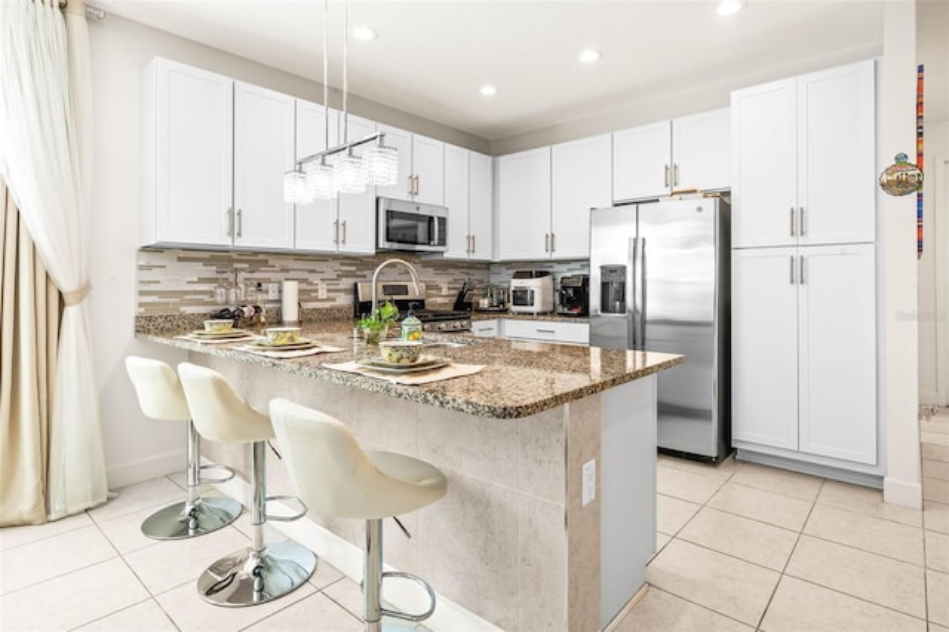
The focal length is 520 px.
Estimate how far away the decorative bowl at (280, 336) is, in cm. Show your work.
Endpoints: (265, 337), (300, 335)
True span ~ 15.1 cm
Apparent span = sqrt((300 - 265)**2 + (337 - 335)**2) = 35 px
Distance = focal length * true span / apparent span = 520 * 15.1 / 35 = 224.3 cm
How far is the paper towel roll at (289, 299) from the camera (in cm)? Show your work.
Endpoints: (290, 279), (290, 324)
True span ~ 30.8 cm
Apparent span = 324 - 279 = 45 px
Distance = focal length * true span / apparent span = 520 * 30.8 / 45 = 355.9 cm
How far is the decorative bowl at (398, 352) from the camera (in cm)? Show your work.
Endpoints: (379, 351), (421, 353)
True span ~ 13.1 cm
Apparent span = sqrt((421 - 379)**2 + (353 - 351)**2) = 42 px
Distance = focal length * true span / apparent span = 520 * 13.1 / 42 = 162.2 cm
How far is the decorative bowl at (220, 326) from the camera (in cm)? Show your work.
Endpoints: (203, 326), (233, 326)
True span ~ 15.2 cm
Apparent span = 233 - 203 = 30 px
Distance = focal length * true span / apparent span = 520 * 15.2 / 30 = 263.5 cm
